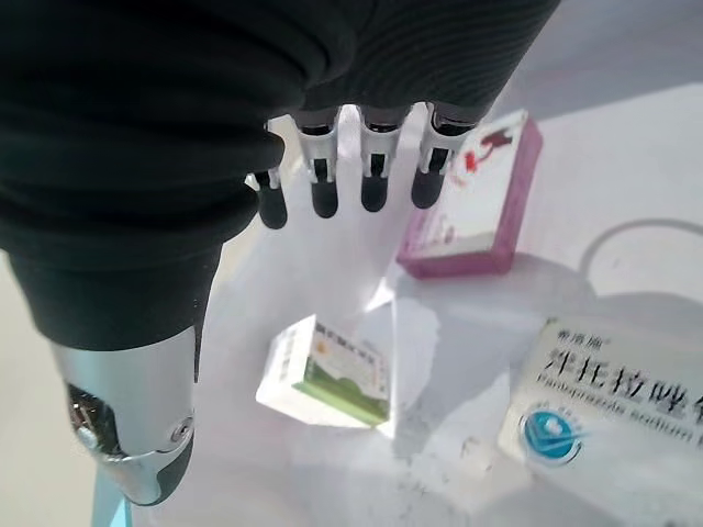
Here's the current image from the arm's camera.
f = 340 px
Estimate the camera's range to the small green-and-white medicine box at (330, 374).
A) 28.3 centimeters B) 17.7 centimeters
B
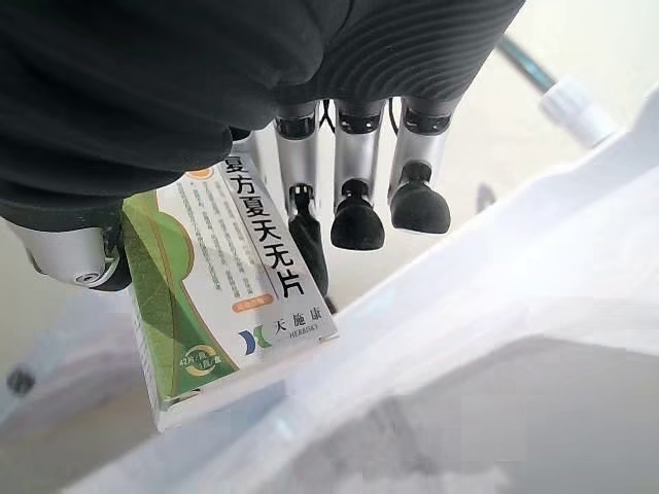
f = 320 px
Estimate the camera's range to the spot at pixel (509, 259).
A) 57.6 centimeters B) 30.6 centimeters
B
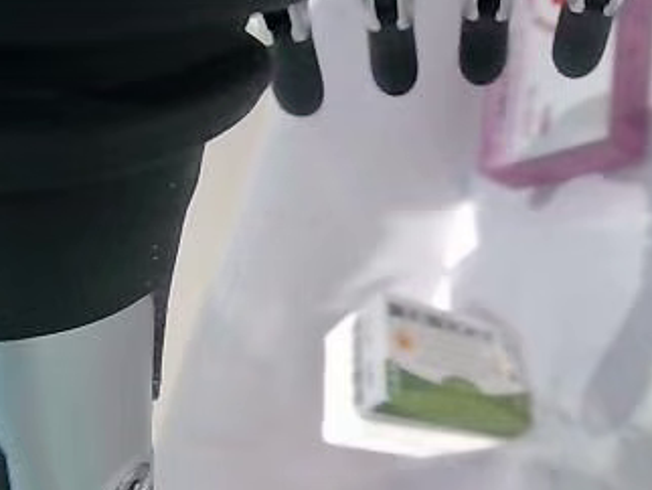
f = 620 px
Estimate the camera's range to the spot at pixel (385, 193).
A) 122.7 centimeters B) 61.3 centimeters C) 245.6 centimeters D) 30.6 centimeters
D
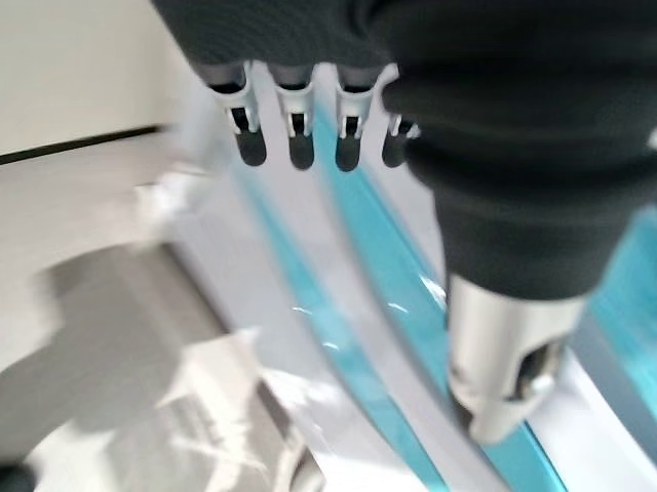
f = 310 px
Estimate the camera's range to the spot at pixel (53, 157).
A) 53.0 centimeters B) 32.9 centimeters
A
